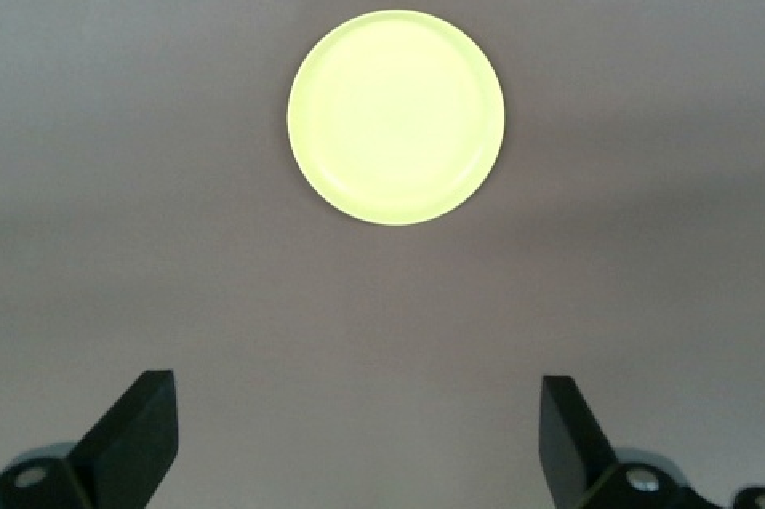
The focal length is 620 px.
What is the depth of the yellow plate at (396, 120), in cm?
53.1
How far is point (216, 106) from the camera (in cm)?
53.5
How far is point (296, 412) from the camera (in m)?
0.596
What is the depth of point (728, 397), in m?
0.610
